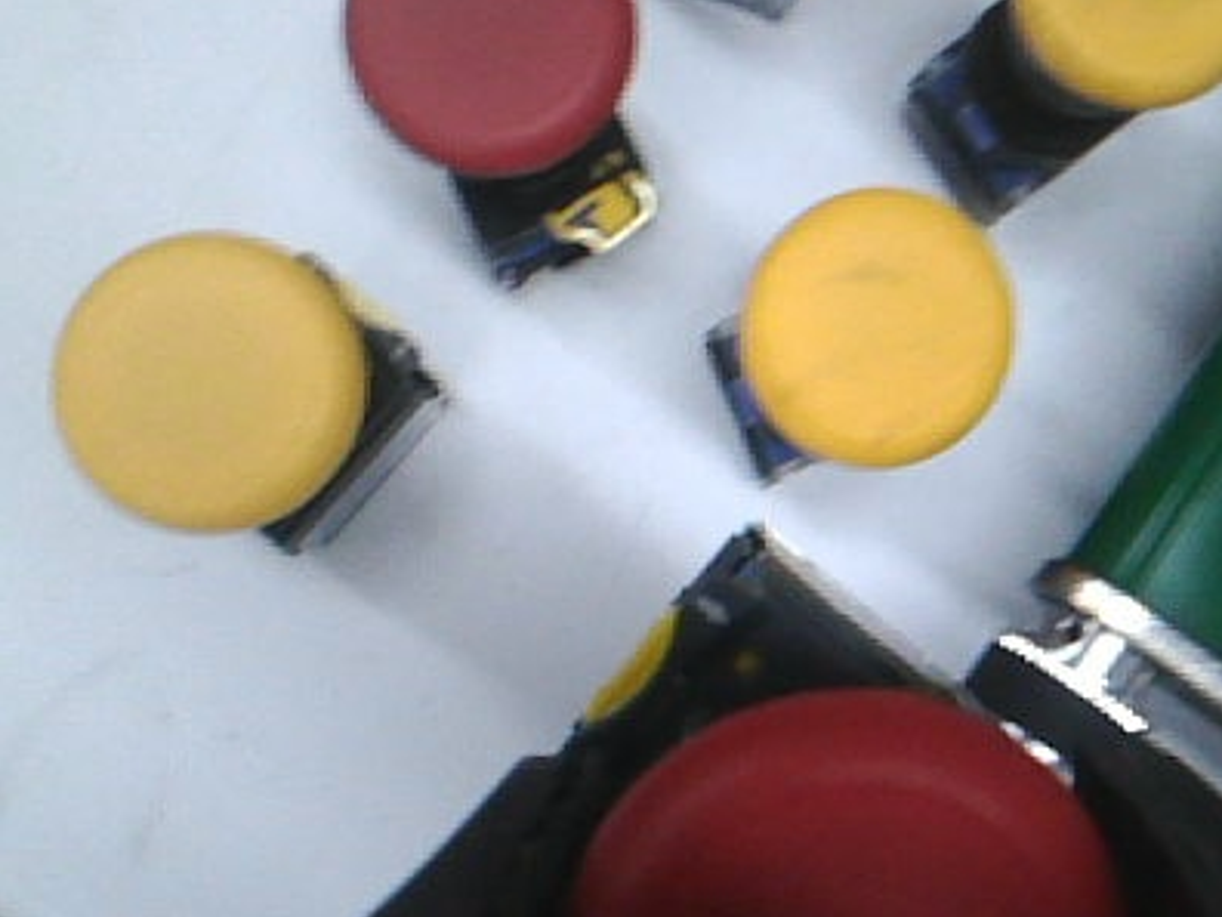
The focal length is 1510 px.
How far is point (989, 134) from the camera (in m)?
0.252
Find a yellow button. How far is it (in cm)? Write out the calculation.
Position in the image: (211, 359)
Opposite edges: (209, 233), (209, 529)
Apparent span = 529 − 233 = 296 px
True span ≈ 3.8 cm
Depth = focal length × true span / apparent span = 1510 × 3.8 / 296 = 19.4 cm
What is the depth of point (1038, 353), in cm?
28.3
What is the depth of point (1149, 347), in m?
0.286
